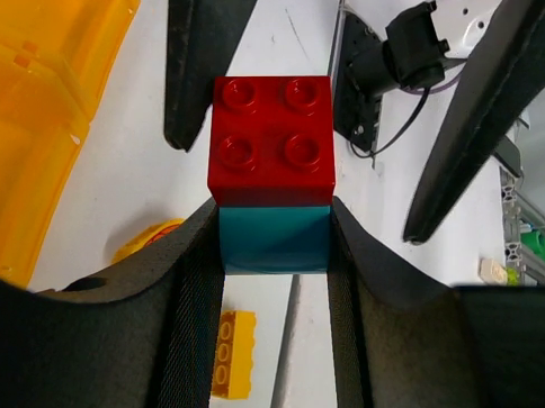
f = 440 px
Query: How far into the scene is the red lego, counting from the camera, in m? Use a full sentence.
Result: The red lego sits 0.112 m from the camera.
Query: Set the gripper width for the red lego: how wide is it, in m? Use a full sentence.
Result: The breadth of the red lego is about 0.030 m.
